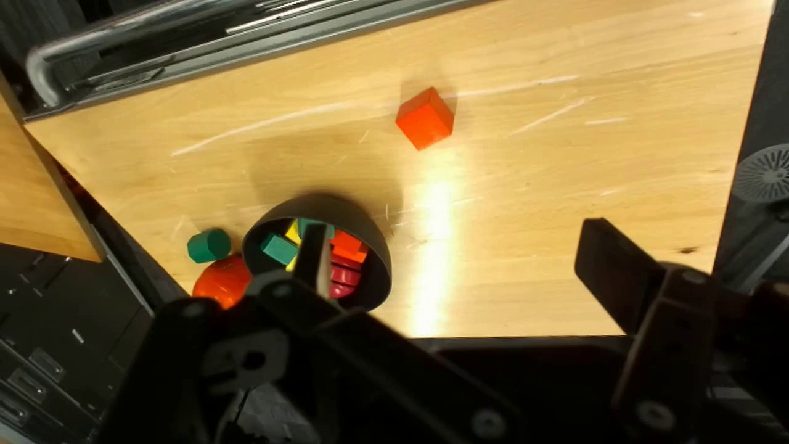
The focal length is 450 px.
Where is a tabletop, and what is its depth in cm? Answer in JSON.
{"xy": [555, 161], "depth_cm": 42.1}
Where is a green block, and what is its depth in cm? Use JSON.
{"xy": [209, 245], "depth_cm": 57.4}
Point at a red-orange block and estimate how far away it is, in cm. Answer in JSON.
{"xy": [425, 120], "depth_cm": 38.9}
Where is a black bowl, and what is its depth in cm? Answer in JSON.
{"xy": [358, 221], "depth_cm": 48.6}
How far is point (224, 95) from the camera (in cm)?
45.5
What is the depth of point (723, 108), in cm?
35.8
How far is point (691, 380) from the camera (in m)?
0.074
